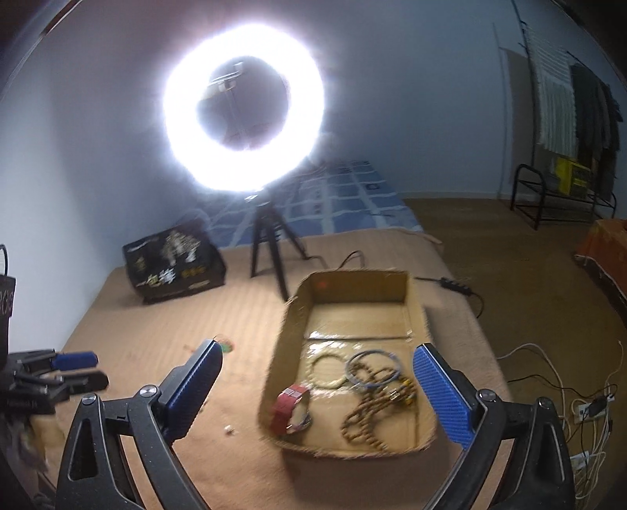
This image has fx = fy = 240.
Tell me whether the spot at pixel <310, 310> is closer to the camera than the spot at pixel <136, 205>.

yes

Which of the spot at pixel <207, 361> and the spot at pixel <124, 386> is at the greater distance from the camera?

spot at pixel <124, 386>

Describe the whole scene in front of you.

You are in a room with pale walls, facing a beige-covered surface that holds an open cardboard box with bangles and a chain, a black printed package and a lit ring light on a tripod. Behind the light is a blue patterned cover, and clothes hang on a black rack at the far right. White and black cables lie on the brown floor to the right, and another gripper is partly visible at the left edge.

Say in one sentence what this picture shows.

A two-fingered gripper with blue pads reaches toward an open cardboard box of jewelry on a beige-covered surface, with a bright ring light behind it.

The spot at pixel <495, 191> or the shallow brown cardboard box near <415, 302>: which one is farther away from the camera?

spot at pixel <495, 191>

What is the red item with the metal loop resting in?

It is resting in the open cardboard box.

